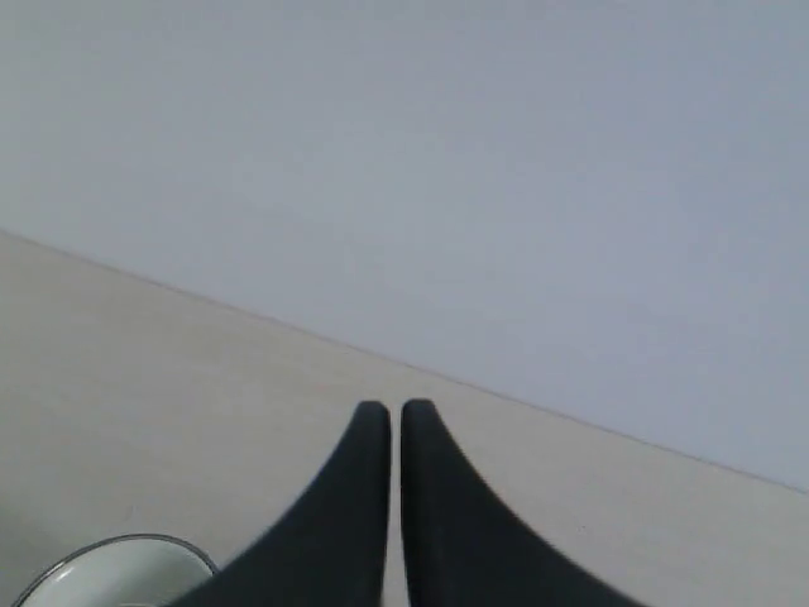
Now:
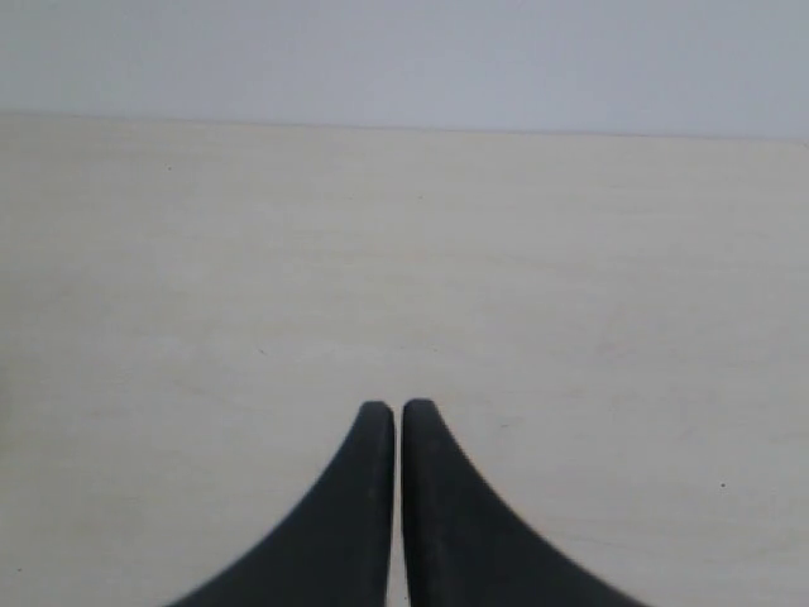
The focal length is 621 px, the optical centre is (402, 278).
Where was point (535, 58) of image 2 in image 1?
[733, 411]
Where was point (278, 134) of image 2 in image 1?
[475, 405]
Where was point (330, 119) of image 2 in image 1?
[523, 400]
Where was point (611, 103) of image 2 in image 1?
[806, 468]
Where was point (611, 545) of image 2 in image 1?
out of view
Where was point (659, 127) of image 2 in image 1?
out of view
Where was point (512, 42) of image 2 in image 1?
[713, 392]
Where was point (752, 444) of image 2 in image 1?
out of view
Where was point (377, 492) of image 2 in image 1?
on the gripper
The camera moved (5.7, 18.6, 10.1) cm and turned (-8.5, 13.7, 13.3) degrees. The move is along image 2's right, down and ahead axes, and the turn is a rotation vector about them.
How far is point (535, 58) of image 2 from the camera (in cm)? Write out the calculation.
Match in image 1: (733, 411)
Lens distortion: small
With the camera's turn undone = (733, 411) rotated by (8.5, -13.7, -13.3) degrees = (568, 255)
Parallax in y = 255 - 58 = 197 px
Pixels from centre = 255 - 278 = -23 px
Depth = (focal length * move down - pixels from centre * move ahead) / parallax = (621 * 18.6 - (-23) * 10.1) / 197 = (11550.6 - (-232.3)) / 197 = 11782.9 / 197 = 59.8 cm
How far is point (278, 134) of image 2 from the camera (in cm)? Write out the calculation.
Match in image 1: (475, 405)
Lens distortion: small
With the camera's turn undone = (475, 405) rotated by (8.5, -13.7, -13.3) degrees = (343, 309)
Parallax in y = 309 - 134 = 175 px
Pixels from centre = 309 - 278 = 31 px
Depth = (focal length * move down - pixels from centre * move ahead) / parallax = (621 * 18.6 - 31 * 10.1) / 175 = (11550.6 - 313.1) / 175 = 11237.5 / 175 = 64.2 cm
